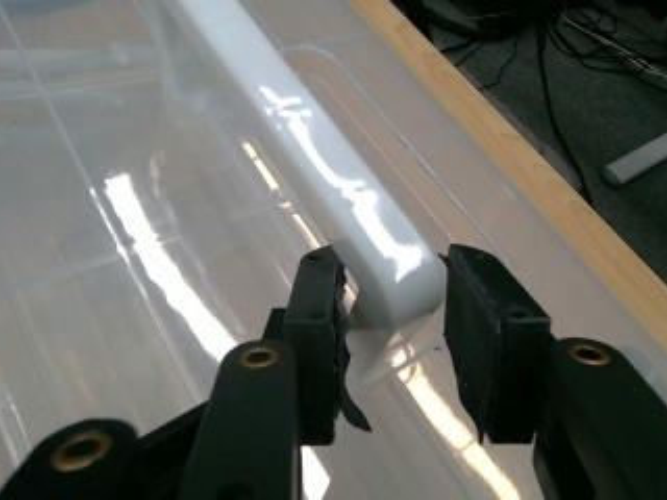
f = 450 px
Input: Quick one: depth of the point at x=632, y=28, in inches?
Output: Around 63.3 in.
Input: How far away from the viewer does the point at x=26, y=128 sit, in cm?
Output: Around 37.3 cm.
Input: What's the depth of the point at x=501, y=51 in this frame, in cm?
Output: Around 148.2 cm.
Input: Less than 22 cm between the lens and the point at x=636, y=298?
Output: No.
